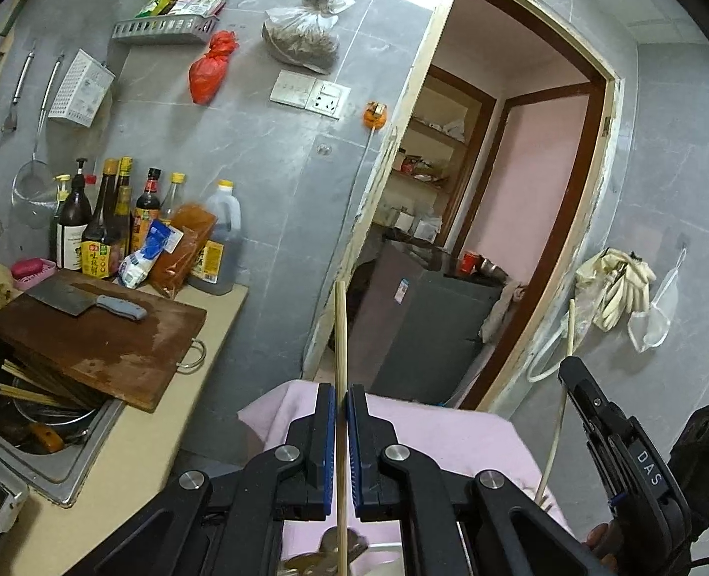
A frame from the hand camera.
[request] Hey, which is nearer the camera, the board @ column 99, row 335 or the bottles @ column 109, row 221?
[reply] The board.
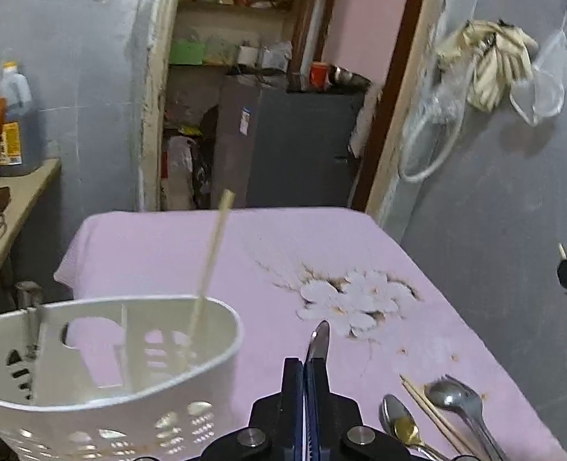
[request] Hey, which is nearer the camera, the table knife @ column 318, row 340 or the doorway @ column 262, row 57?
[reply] The table knife.
